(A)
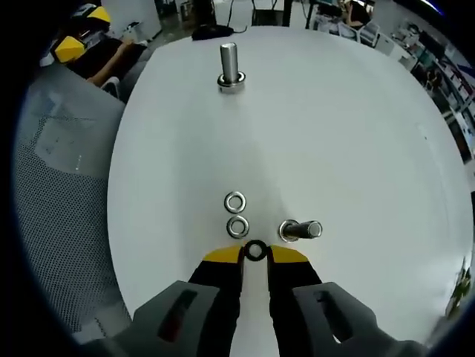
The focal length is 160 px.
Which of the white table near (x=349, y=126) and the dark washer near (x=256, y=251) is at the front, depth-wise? dark washer
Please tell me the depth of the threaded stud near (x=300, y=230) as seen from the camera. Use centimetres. 8.0
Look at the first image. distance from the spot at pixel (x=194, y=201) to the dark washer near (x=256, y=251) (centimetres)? 7.0
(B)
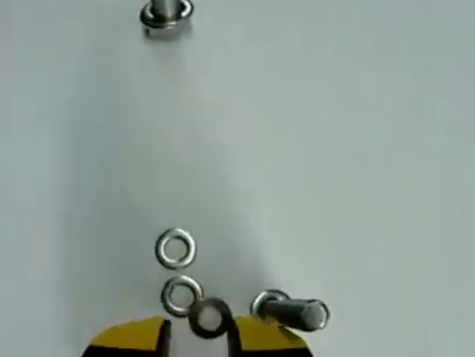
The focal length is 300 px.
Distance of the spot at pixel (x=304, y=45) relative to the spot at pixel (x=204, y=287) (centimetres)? 17.2
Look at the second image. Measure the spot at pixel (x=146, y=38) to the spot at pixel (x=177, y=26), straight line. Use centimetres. 2.7
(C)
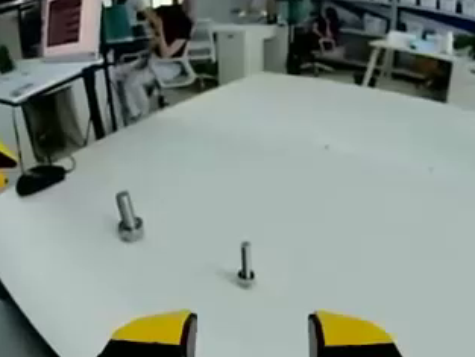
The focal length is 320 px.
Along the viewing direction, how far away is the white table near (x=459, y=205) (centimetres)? 44.8
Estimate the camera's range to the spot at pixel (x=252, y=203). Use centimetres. 48.8
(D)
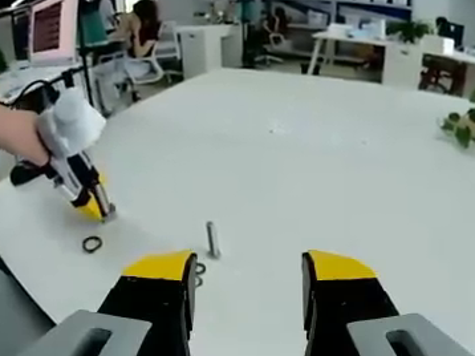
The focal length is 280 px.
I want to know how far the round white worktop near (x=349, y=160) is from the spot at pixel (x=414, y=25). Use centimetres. 302.1
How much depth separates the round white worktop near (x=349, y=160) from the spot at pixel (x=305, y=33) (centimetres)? 401.2
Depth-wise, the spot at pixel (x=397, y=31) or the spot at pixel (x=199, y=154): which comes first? spot at pixel (x=199, y=154)
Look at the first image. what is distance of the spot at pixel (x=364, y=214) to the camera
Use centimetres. 12.8
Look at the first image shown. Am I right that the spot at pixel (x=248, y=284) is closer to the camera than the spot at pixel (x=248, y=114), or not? Yes.
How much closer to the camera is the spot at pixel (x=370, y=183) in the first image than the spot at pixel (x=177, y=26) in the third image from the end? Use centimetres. 3.9
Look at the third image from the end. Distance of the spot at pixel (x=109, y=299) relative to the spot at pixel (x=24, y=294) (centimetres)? 4.7
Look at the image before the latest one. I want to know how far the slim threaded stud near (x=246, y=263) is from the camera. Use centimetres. 33.4
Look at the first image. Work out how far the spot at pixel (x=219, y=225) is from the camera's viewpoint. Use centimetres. 12.8
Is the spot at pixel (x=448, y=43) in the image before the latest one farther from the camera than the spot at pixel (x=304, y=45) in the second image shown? Yes.
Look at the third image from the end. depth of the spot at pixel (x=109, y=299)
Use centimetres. 12.2
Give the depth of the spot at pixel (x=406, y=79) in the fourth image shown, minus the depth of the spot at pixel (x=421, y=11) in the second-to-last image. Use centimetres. -148.2
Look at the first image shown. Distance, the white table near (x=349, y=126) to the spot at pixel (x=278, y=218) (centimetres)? 14.9
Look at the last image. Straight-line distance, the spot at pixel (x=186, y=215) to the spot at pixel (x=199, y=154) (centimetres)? 19.2
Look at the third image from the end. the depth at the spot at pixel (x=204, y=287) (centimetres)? 13.0
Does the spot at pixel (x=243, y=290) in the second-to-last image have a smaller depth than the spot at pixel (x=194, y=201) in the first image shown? No.
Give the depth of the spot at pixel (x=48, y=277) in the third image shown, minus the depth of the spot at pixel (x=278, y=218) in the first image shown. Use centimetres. 22.0
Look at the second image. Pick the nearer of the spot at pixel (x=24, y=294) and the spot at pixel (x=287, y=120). spot at pixel (x=24, y=294)
